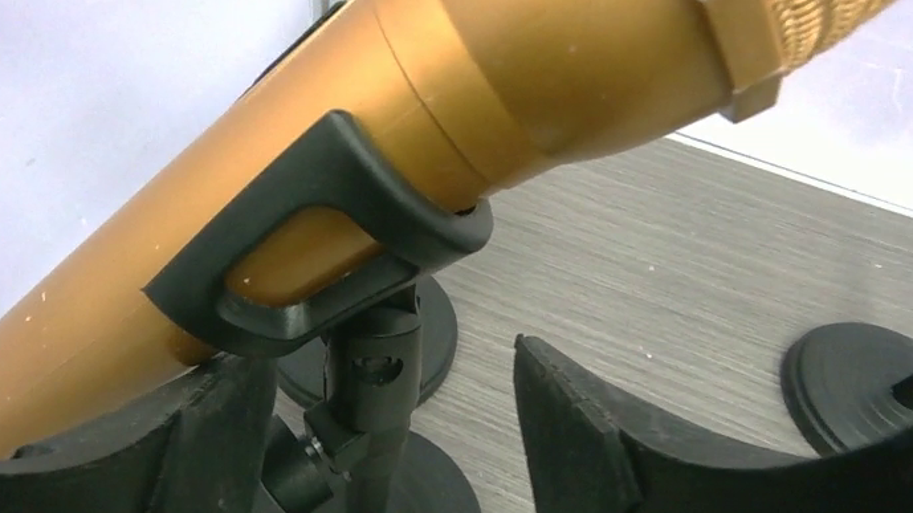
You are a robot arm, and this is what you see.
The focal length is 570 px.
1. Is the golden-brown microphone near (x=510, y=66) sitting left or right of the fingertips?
right
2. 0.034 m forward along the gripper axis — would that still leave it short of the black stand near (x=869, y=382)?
yes
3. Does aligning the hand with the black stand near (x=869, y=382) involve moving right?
yes
